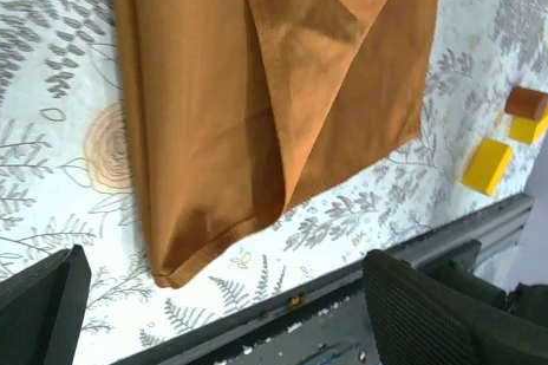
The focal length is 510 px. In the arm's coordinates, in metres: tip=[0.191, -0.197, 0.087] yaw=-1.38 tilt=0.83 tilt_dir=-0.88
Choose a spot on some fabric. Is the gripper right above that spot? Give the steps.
Fabric: pixel (276, 6)
Going straight down, the gripper lands at: (86, 167)
Error right in the image ~ 0.099 m
Error up in the image ~ 0.049 m
Image right, in the arm's axes = (cos(yaw), sin(yaw)) = (cos(-1.38), sin(-1.38)) = (0.190, -0.982)
Image up, in the arm's axes = (-sin(yaw), cos(yaw)) = (0.982, 0.190)
Move = error right * image right + error up * image up = 0.099 * (0.190, -0.982) + 0.049 * (0.982, 0.190) = (0.067, -0.088) m
New position = tip + move = (0.191, -0.197) + (0.067, -0.088) = (0.258, -0.285) m
Length of the move = sqrt(0.067**2 + (-0.088)**2) = 0.111 m
Lined up (within 0.02 m)? 0.111 >= 0.02, so no
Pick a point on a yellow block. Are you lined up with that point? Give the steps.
Yellow block: pixel (493, 155)
Going straight down, the gripper lands at: (86, 167)
Error right in the image ~ 0.409 m
Error up in the image ~ -0.121 m (measured parallel to the ground, though from here the point appears above the landing spot)
Image right, in the arm's axes = (cos(yaw), sin(yaw)) = (cos(-1.38), sin(-1.38)) = (0.190, -0.982)
Image up, in the arm's axes = (-sin(yaw), cos(yaw)) = (0.982, 0.190)
Move = error right * image right + error up * image up = 0.409 * (0.190, -0.982) + (-0.121) * (0.982, 0.190) = (-0.041, -0.425) m
New position = tip + move = (0.191, -0.197) + (-0.041, -0.425) = (0.150, -0.622) m
Length of the move = sqrt((-0.041)**2 + (-0.425)**2) = 0.427 m
Lined up (within 0.02 m)? 0.427 >= 0.02, so no
